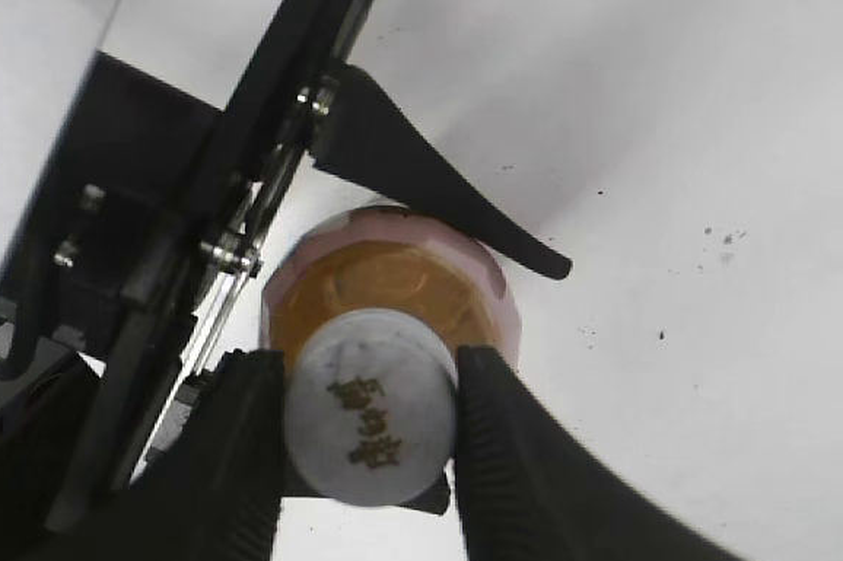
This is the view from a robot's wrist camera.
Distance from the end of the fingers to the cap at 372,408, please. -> approx 13 millimeters
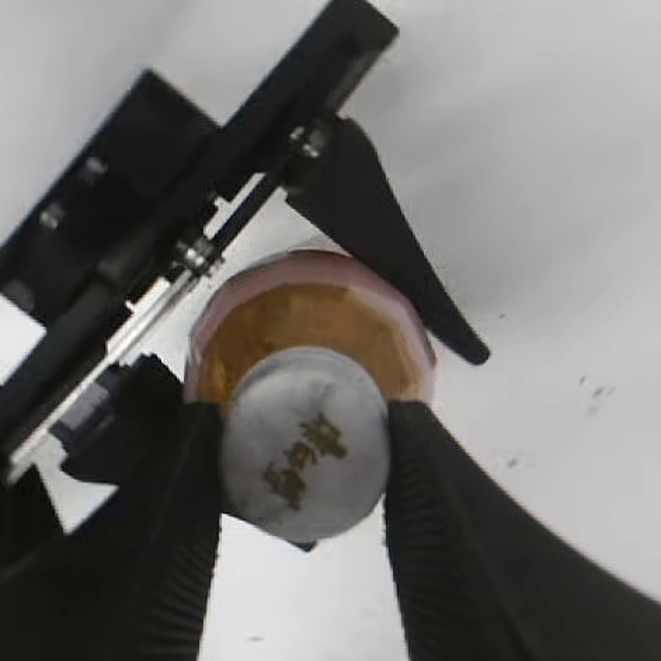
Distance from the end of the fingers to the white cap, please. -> approx 17 millimeters
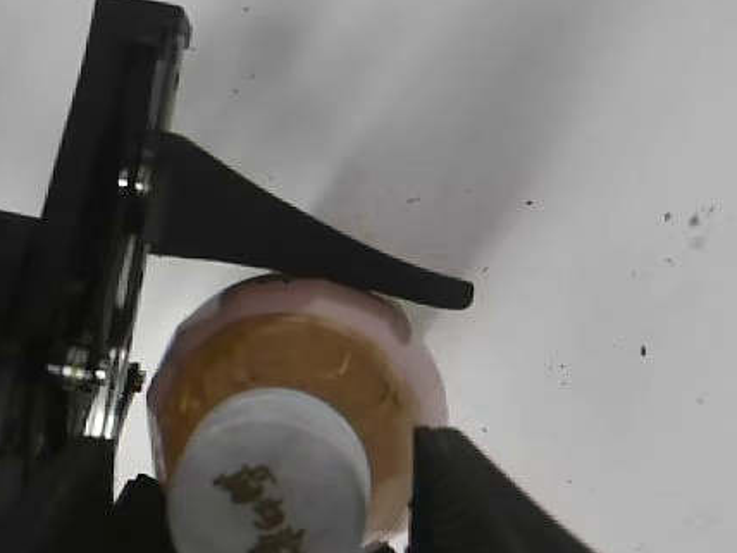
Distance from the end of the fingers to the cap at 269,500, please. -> approx 15 millimeters
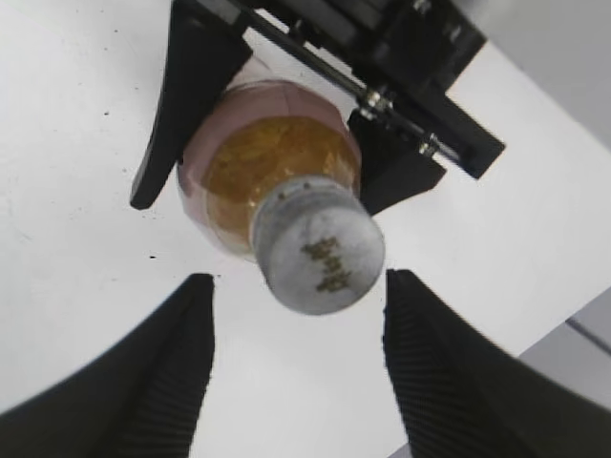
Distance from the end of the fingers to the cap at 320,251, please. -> approx 28 millimeters
